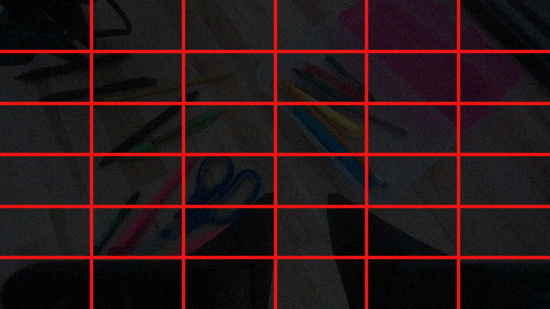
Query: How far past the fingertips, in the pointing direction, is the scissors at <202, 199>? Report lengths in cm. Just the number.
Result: 17.7
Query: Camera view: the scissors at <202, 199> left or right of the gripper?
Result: left
